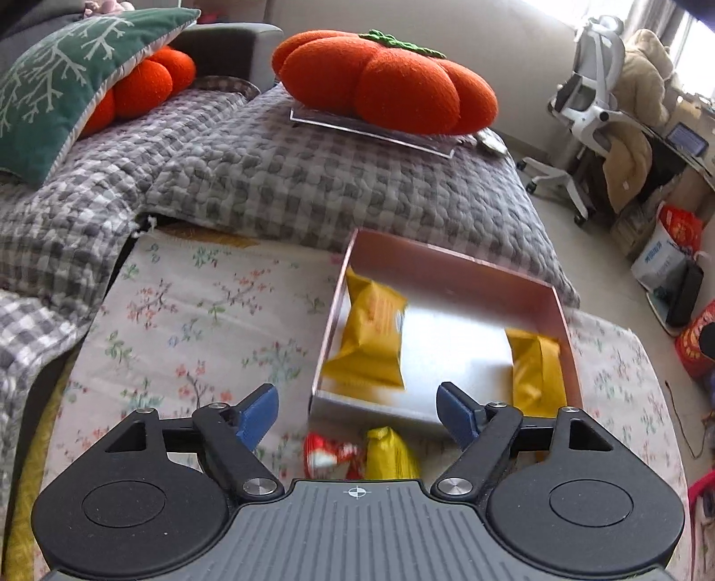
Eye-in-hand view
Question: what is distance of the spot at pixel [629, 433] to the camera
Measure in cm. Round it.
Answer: 30 centimetres

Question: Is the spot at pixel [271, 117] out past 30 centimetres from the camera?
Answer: yes

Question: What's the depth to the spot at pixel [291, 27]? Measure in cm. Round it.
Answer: 141 centimetres

